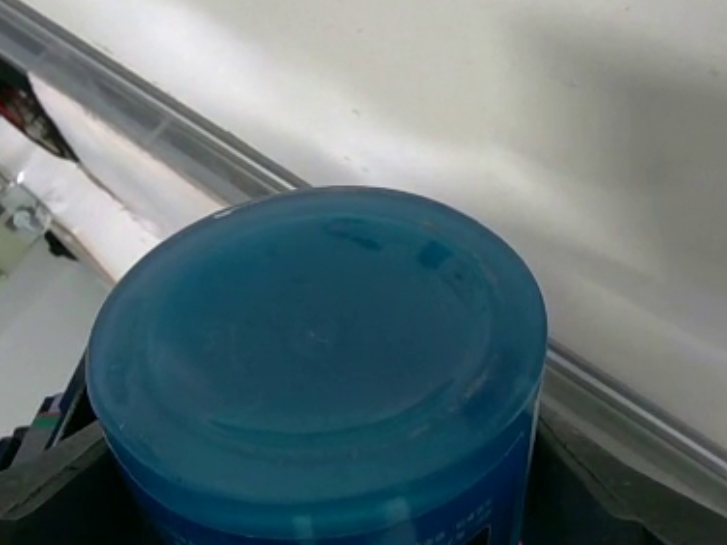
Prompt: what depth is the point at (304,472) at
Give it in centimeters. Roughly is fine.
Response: Roughly 9 centimeters.

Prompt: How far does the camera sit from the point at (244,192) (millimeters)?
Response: Its depth is about 339 millimeters.

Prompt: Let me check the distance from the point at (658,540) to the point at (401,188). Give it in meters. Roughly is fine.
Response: Around 0.16 meters.

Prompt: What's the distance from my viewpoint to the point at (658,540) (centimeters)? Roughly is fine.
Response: Estimated at 8 centimeters.

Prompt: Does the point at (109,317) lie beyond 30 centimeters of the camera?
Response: No.

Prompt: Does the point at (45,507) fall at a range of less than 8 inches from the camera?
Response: Yes.

